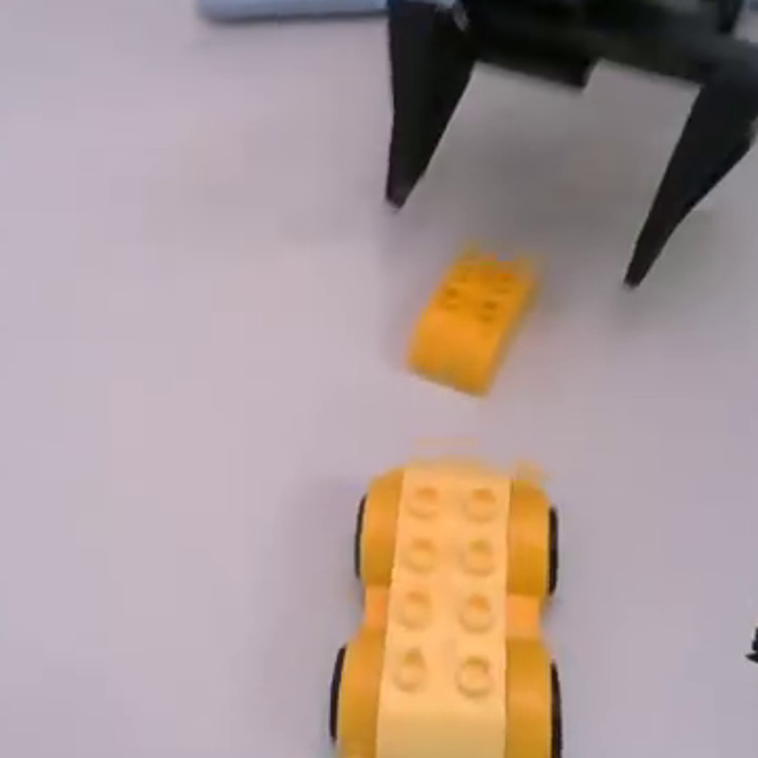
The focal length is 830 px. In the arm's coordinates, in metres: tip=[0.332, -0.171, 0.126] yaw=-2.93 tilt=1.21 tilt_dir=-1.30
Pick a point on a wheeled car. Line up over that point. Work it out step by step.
Wheeled car: at (445, 639)
Where the gripper would land: below the picture
Gap right in the picture ≈ 0.000 m
Gap up in the picture ≈ 0.044 m
Picture right, in the arm's axes = (cos(yaw), sin(yaw)) = (cos(-2.93), sin(-2.93)) = (-0.978, -0.210)
Picture up, in the arm's axes = (-sin(yaw), cos(yaw)) = (0.210, -0.978)
Move = gap right × picture right + gap up × picture up = 0.000 × (-0.978, -0.210) + 0.044 × (0.210, -0.978) = (0.009, -0.043) m
Goal = tip + move = (0.332, -0.171) + (0.009, -0.043) = (0.341, -0.214) m
Length of the move = √(0.009² + (-0.043)²) = 0.044 m
Lined up already (within 0.02 m)? 0.044 ≥ 0.02, so no
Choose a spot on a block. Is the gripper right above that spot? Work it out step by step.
Block: at (472, 318)
Where the gripper would land: below the picture
Gap right in the picture ≈ 0.017 m
Gap up in the picture ≈ 0.168 m
Picture right, in the arm's axes = (cos(yaw), sin(yaw)) = (cos(-2.93), sin(-2.93)) = (-0.978, -0.210)
Picture up, in the arm's axes = (-sin(yaw), cos(yaw)) = (0.210, -0.978)
Move = gap right × picture right + gap up × picture up = 0.017 × (-0.978, -0.210) + 0.168 × (0.210, -0.978) = (0.019, -0.168) m
Goal = tip + move = (0.332, -0.171) + (0.019, -0.168) = (0.351, -0.339) m
Length of the move = √(0.019² + (-0.168)²) = 0.169 m
Lined up (within 0.02 m)? 0.169 ≥ 0.02, so no
